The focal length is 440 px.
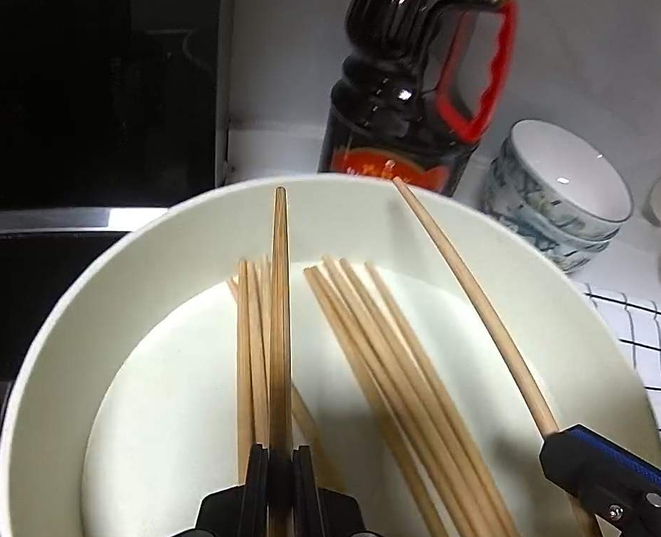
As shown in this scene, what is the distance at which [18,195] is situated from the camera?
264 millimetres

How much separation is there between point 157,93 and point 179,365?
0.527ft

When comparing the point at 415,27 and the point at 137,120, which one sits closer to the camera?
the point at 415,27

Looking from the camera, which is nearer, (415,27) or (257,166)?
(415,27)

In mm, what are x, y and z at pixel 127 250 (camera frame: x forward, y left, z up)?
(173, 86, 10)

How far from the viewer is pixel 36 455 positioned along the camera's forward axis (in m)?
0.12

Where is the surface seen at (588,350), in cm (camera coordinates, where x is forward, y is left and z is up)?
(21.3, -14.7, -3.9)

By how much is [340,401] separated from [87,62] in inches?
9.41

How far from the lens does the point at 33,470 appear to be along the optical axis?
0.376 ft

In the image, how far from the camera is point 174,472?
0.16 m

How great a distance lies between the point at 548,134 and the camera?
0.33 metres

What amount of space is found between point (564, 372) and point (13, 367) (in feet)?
1.07

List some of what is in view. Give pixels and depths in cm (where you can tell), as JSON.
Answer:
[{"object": "wide cream bowl", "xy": [45, 386], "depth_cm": 13.3}, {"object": "single wooden chopstick", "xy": [279, 329]}]

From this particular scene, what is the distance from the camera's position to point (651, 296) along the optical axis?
0.39m

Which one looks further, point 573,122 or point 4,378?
point 573,122

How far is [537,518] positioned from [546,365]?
0.09 m

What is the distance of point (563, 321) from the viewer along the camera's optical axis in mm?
225

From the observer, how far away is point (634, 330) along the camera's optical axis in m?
0.32
